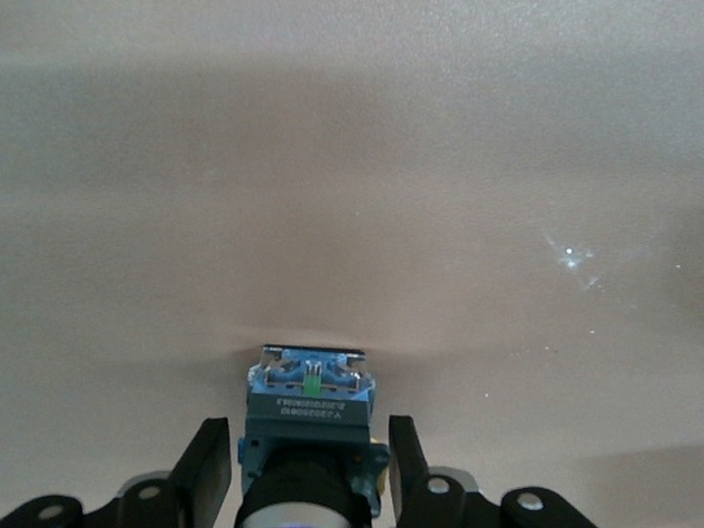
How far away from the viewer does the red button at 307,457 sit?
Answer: 0.123 m
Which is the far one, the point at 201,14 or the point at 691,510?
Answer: the point at 691,510
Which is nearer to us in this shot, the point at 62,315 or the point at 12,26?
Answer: the point at 12,26
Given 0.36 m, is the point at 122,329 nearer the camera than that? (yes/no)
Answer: yes
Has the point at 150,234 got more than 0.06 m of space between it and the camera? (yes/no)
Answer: yes
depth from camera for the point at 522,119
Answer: 0.139 m
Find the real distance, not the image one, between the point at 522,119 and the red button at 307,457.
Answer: 0.106 m
